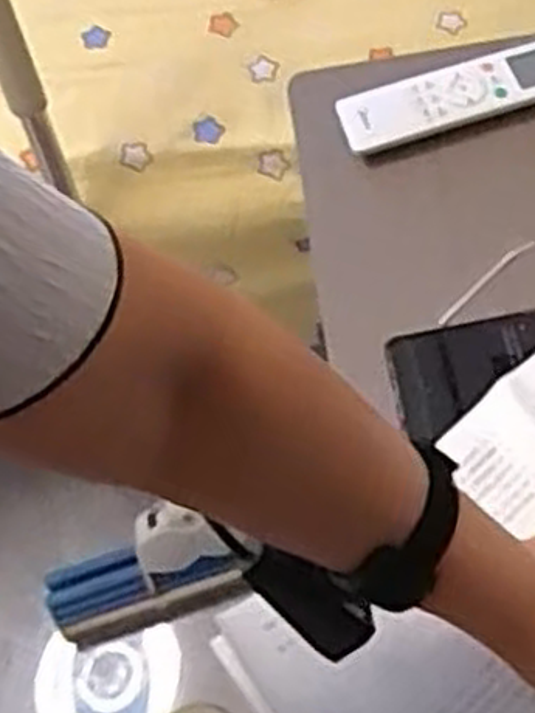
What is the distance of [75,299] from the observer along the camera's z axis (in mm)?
368

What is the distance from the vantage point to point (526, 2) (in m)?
1.05

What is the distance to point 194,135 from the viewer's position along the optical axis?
3.432 ft

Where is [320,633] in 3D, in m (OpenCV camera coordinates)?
(0.026, 0.127, 0.541)

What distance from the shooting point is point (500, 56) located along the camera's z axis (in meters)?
0.75

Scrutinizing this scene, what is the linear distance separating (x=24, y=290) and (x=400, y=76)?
47.8 centimetres

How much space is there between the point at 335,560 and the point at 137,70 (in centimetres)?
72.1

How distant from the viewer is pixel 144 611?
1.40 meters

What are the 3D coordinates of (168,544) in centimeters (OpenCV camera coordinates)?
(-11.3, 21.4, 135.8)

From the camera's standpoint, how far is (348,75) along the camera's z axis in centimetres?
77.4

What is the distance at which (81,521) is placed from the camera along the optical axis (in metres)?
1.54

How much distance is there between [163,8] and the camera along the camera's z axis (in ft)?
3.66

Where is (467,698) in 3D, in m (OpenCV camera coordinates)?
(0.106, 0.174, 0.596)

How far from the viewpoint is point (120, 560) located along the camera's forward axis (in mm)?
1375
